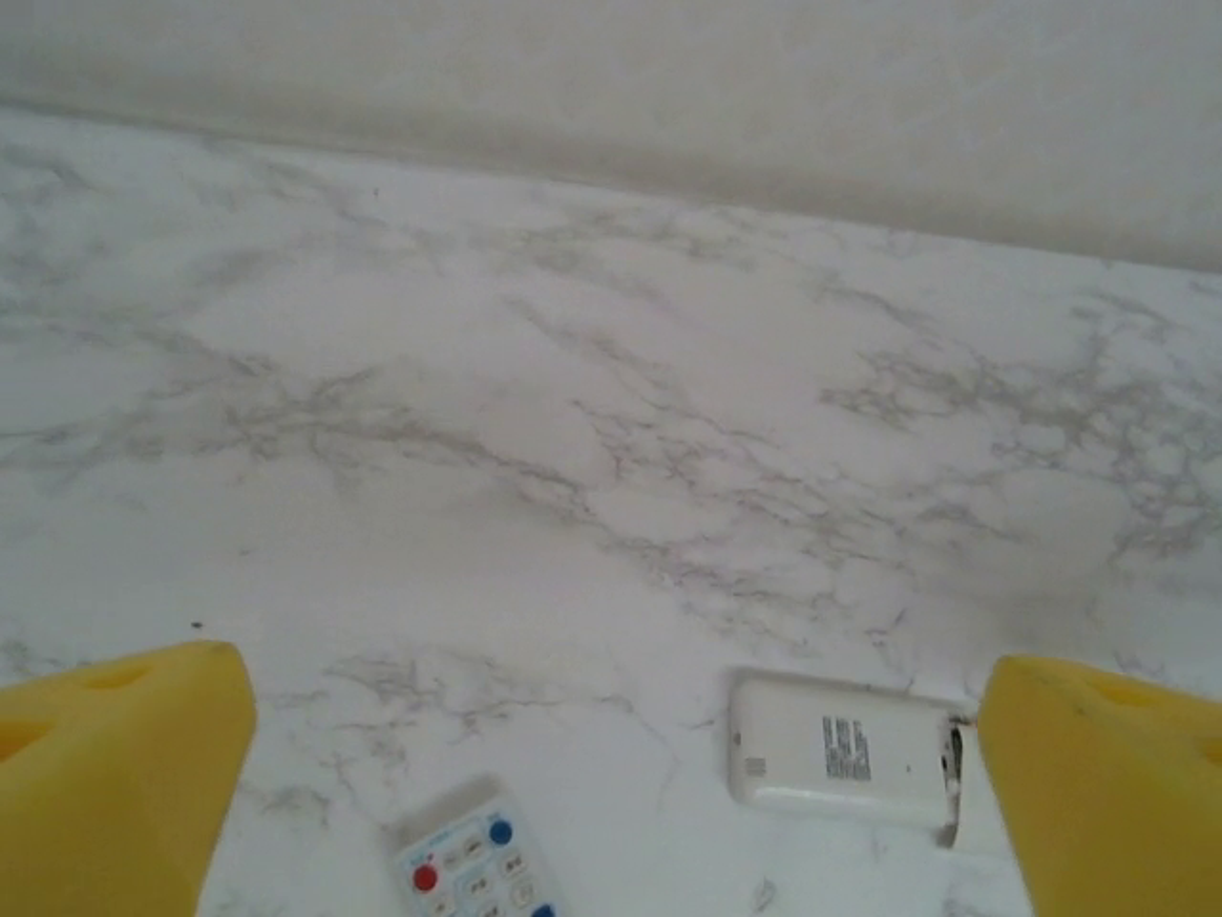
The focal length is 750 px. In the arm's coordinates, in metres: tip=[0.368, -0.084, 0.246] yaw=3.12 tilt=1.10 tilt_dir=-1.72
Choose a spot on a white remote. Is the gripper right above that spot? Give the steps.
White remote: at (482, 868)
Spot straight below the gripper: (472, 843)
Error right in the image: about 0.005 m
Error up in the image: about -0.008 m
Image right, in the arm's axes = (cos(yaw), sin(yaw)) = (cos(3.12), sin(3.12)) = (-1.000, 0.022)
Image up, in the arm's axes = (-sin(yaw), cos(yaw)) = (-0.022, -1.000)
Move = error right * image right + error up * image up = 0.005 * (-1.000, 0.022) + (-0.008) * (-0.022, -1.000) = (-0.005, 0.008) m
New position = tip + move = (0.368, -0.084) + (-0.005, 0.008) = (0.363, -0.076) m
Length of the move = sqrt((-0.005)^2 + 0.008^2) = 0.009 m
Lined up (within 0.02 m)? 0.009 < 0.02, so yes
